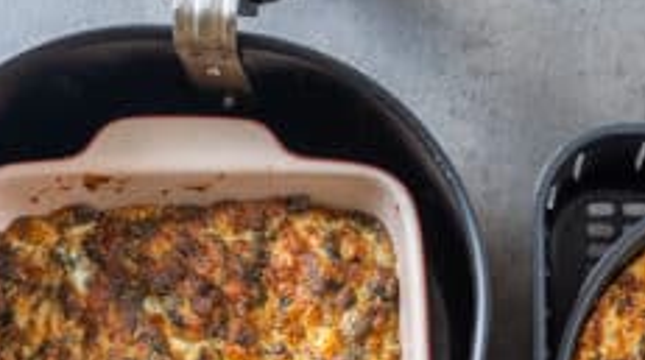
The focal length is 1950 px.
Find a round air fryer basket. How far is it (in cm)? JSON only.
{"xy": [54, 129], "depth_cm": 81.8}
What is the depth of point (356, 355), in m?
0.806
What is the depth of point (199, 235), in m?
0.818
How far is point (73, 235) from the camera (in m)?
0.819
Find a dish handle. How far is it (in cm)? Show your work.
Location: (185, 146)
Endpoints: (73, 160), (286, 149)
Size in pixels = √((286 − 73)² + (160 − 149)²) = 213 px
Physical size ≈ 8.7 cm
Distance = focal length × physical size / size in pixels = 1950 × 8.7 / 213 = 79.6 cm
